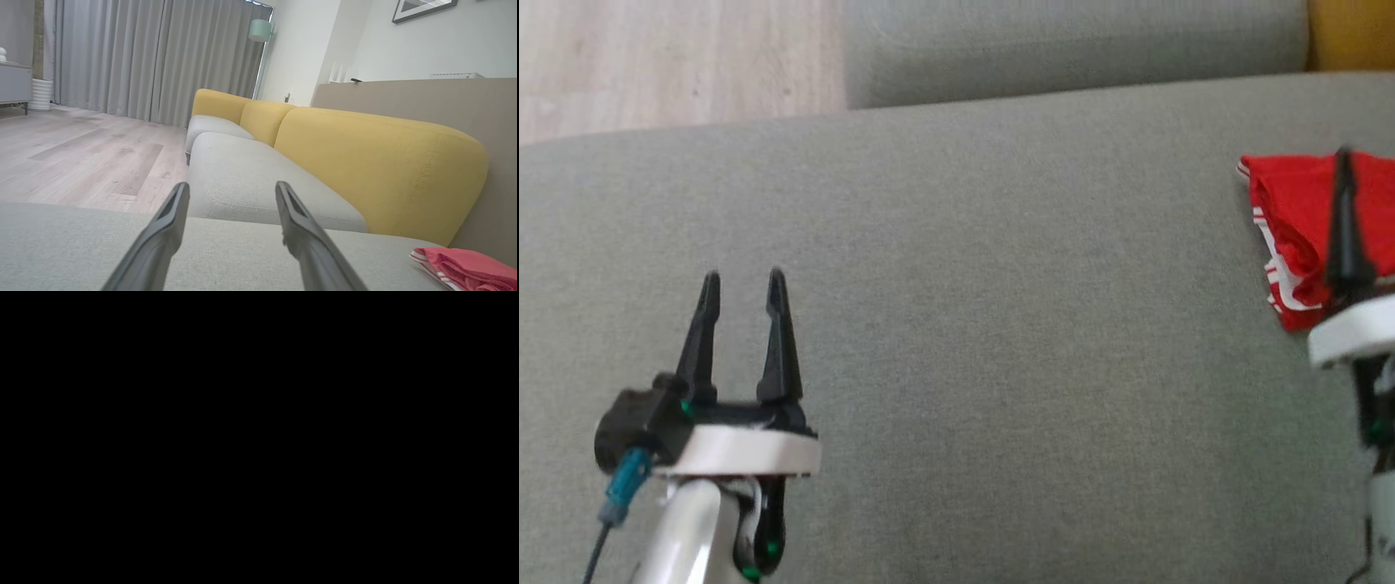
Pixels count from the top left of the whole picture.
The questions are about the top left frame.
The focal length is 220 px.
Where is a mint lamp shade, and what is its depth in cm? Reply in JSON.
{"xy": [260, 28], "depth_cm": 280.6}
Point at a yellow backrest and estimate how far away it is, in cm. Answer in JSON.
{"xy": [370, 161], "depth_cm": 79.5}
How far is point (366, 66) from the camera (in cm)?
163.9
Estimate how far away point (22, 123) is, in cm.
189.9
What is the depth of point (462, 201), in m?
0.656
